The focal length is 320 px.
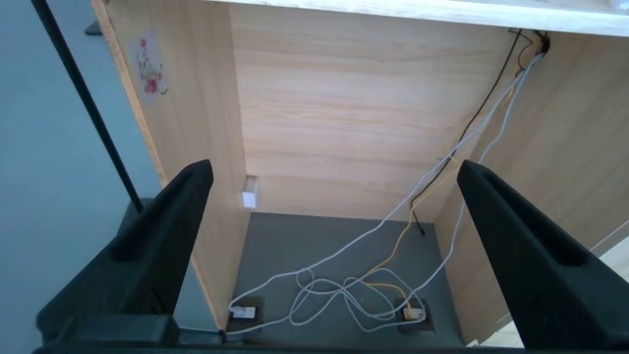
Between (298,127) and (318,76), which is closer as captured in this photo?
(318,76)

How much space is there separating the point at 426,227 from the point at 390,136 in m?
0.485

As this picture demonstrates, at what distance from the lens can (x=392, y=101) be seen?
0.973 meters

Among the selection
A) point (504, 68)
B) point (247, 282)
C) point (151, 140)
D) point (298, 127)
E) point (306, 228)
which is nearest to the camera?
point (151, 140)

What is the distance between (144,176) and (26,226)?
1.404 ft

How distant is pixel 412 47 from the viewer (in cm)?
85.7

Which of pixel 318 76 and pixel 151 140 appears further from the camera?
pixel 318 76

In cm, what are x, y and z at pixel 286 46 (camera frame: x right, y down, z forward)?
(-6.9, -36.3, 85.8)

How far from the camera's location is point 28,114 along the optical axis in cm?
148.7

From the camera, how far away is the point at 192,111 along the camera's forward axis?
616mm

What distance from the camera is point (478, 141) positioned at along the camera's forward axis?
1.061 meters

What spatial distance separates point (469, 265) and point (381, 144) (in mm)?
487

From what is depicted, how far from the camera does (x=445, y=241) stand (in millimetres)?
1259

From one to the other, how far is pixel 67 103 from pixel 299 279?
1.348 metres

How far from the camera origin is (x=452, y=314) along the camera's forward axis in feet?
3.812

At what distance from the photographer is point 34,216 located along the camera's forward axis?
1.261 metres

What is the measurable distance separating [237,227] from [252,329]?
0.329m

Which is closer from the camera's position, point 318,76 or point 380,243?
point 318,76

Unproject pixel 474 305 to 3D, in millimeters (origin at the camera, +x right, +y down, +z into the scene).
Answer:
(506, 368, 1064)

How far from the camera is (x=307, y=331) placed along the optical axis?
109.5cm

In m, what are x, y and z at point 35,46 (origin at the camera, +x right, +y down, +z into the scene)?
(-1.294, -0.665, 1.578)

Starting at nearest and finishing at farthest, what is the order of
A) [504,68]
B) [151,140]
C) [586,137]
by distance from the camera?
1. [151,140]
2. [586,137]
3. [504,68]

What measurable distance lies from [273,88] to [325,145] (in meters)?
0.254
